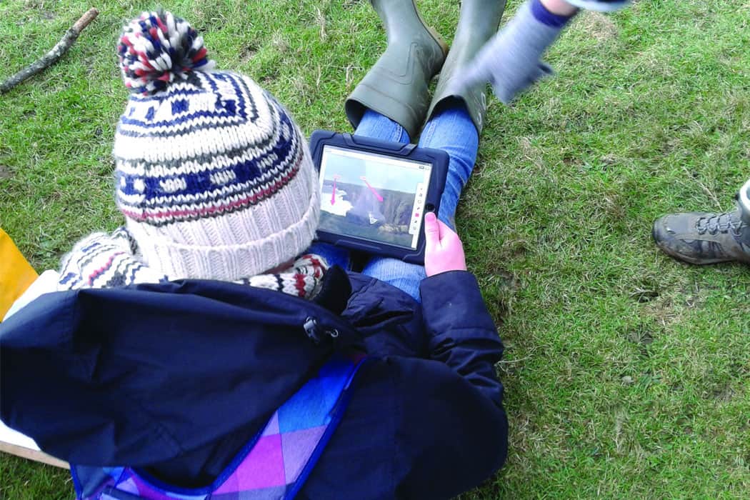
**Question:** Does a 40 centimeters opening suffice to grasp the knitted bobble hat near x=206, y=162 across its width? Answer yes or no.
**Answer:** Yes.

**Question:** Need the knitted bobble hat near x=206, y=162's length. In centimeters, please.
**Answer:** Roughly 30.5 centimeters.

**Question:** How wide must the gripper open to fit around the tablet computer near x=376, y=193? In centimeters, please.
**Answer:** Roughly 20.1 centimeters.

